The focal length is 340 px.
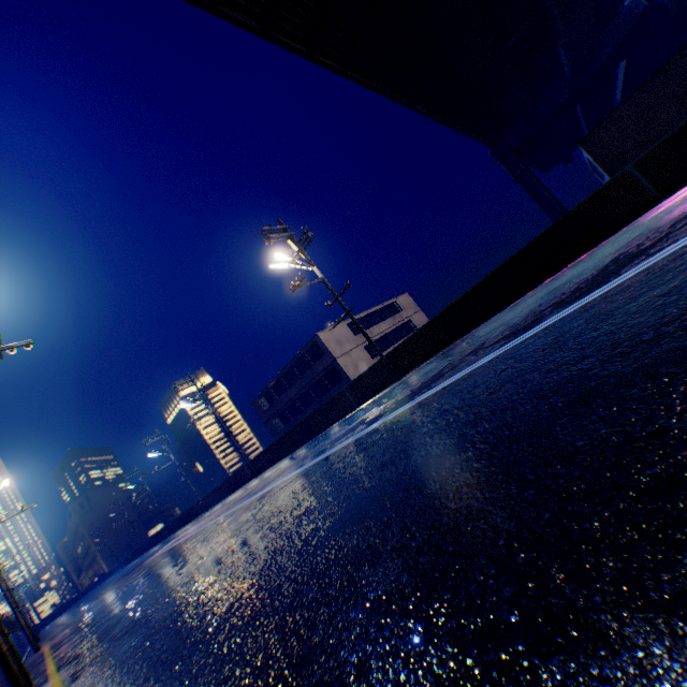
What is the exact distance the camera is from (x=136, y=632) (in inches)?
189

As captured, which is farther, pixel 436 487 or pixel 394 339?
pixel 394 339

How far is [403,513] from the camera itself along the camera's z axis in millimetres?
2420

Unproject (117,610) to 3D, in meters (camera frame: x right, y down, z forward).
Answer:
(-5.83, 6.88, 8.86)

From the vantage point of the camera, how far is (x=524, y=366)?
374cm

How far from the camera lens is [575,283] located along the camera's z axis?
6527mm

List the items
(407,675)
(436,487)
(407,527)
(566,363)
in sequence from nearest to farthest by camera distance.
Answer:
(407,675)
(407,527)
(436,487)
(566,363)

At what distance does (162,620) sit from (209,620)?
195 centimetres

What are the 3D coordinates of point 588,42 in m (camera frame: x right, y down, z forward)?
(20.84, -25.58, 29.19)

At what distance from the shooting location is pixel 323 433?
18984 millimetres

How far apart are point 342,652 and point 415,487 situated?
51.9 inches

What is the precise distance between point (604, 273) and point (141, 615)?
9.54m

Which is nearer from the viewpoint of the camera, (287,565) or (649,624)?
(649,624)

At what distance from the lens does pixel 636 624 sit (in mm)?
873

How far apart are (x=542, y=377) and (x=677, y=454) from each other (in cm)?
184

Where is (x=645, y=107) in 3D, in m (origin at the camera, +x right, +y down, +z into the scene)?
(14.17, -11.05, 16.11)

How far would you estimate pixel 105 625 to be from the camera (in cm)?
776

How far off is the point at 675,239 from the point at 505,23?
27312 millimetres

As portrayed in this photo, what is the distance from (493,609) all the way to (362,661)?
609 mm

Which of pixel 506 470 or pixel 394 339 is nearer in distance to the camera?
pixel 506 470

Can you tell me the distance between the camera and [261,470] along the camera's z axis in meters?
26.2

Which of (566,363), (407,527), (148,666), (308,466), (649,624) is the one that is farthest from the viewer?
(308,466)

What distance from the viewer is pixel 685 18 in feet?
147
